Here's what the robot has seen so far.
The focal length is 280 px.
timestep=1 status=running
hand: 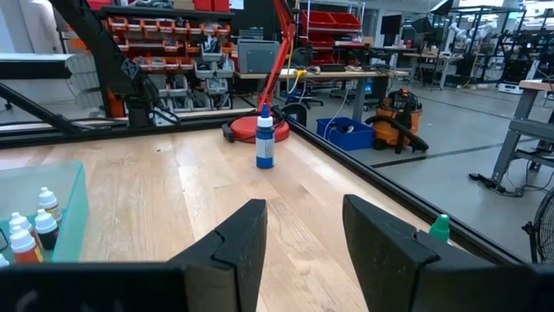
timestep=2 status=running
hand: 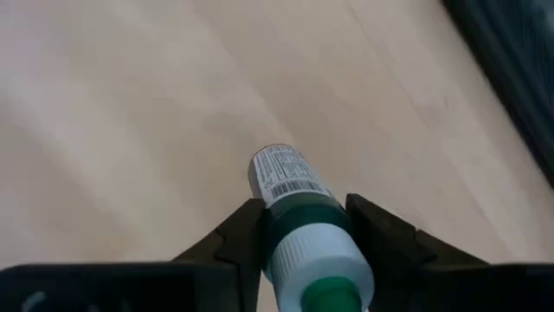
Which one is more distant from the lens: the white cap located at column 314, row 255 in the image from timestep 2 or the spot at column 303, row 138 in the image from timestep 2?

spot at column 303, row 138 in the image from timestep 2

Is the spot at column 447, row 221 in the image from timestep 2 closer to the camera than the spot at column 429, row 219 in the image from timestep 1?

Yes.

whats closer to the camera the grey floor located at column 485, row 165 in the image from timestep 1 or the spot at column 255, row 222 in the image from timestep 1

spot at column 255, row 222 in the image from timestep 1

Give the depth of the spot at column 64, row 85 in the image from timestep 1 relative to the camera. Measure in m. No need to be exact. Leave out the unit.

3.3

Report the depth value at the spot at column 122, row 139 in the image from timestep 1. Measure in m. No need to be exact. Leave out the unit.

0.7

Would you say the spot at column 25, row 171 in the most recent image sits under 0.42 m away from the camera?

Yes.

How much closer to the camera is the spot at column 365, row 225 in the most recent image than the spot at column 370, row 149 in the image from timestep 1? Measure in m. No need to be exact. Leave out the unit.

2.9

